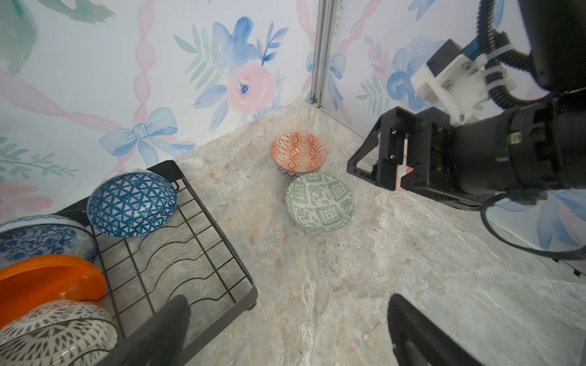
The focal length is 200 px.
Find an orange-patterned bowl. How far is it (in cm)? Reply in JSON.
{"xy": [298, 150], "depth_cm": 48.3}
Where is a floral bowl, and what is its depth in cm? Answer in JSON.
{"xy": [318, 197], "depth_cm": 40.9}
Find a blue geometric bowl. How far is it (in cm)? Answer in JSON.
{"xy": [133, 202], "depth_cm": 36.6}
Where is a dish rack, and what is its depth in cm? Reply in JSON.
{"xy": [184, 260], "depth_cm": 32.2}
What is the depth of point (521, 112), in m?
0.141
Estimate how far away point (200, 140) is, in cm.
53.0
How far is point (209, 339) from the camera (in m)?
0.255
